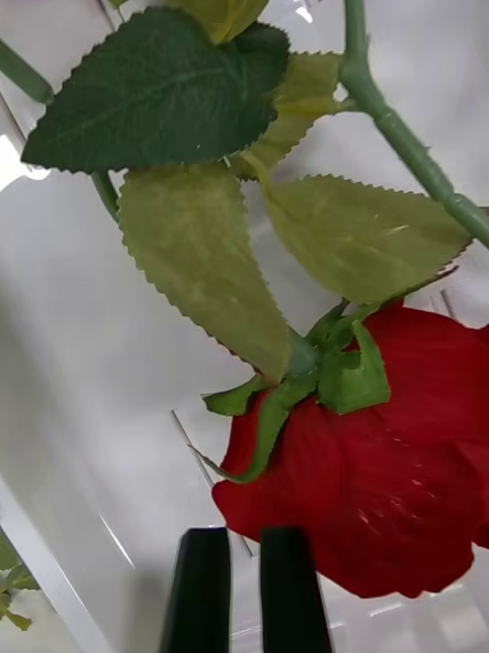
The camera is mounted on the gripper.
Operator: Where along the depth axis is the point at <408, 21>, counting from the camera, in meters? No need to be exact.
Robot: About 0.14m.
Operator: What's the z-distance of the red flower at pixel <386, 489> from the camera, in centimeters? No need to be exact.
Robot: Looks like 10cm.
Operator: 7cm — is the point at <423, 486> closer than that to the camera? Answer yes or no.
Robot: No.
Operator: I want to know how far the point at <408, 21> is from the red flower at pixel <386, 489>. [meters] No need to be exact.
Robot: Estimated: 0.14m.
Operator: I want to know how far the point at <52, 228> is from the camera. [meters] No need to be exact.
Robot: Roughly 0.17m.
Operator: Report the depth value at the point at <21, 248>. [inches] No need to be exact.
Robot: 7in.
